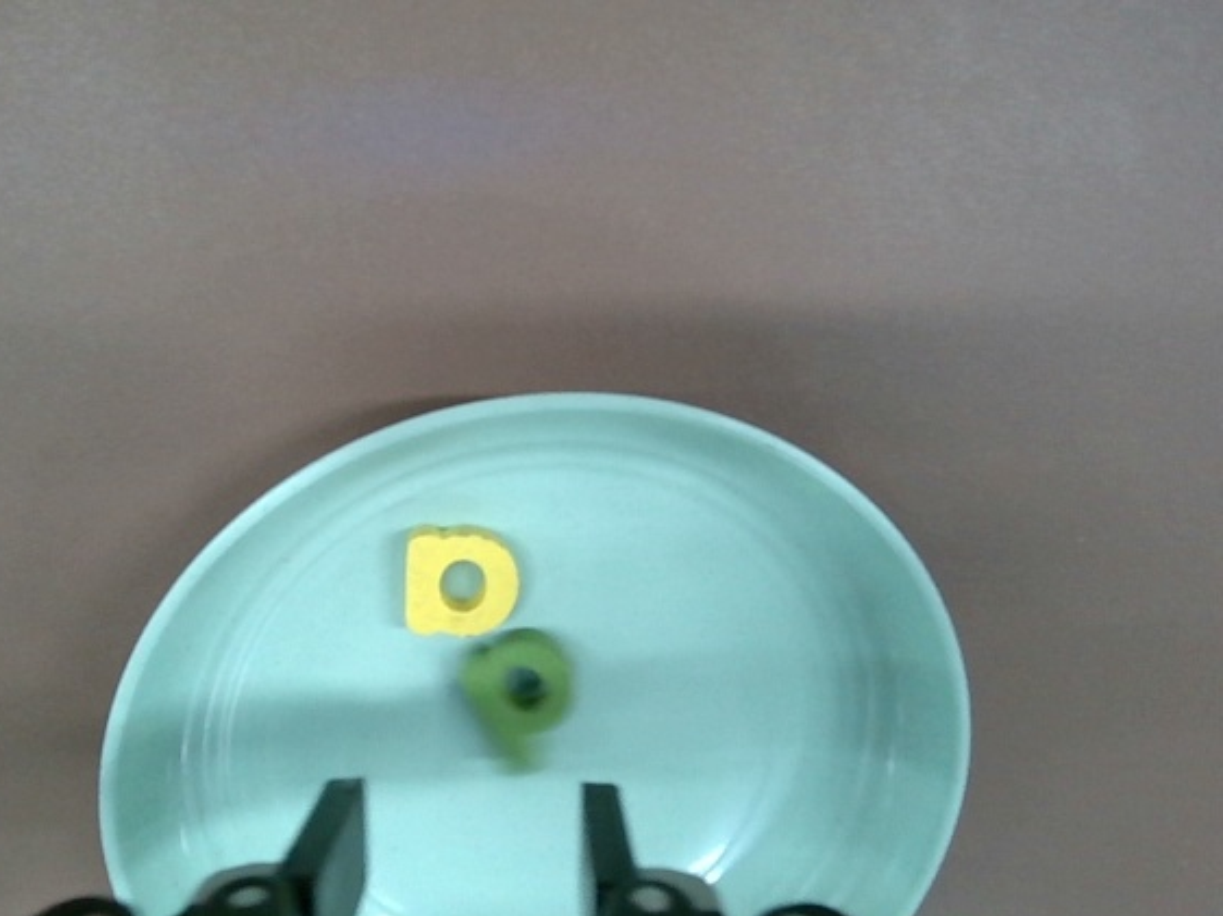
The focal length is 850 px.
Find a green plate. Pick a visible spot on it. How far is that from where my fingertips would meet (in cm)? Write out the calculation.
Where the fingertips would meet: pixel (476, 832), depth ≈ 16.4 cm
Green plate: pixel (751, 629), depth ≈ 20.7 cm
Forward = object depth − fingertip depth = 20.7 − 16.4 = 4.3 cm
Right of the fingertips ≈ 6.5 cm
Down from the fingertips ≈ -3.4 cm
Distance = √(forward² + right² + down²) = √(4.3² + 6.5² + (-3.4)²) = 8.5 cm
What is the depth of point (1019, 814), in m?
0.244
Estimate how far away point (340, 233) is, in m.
0.172
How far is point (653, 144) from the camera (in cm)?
17.4
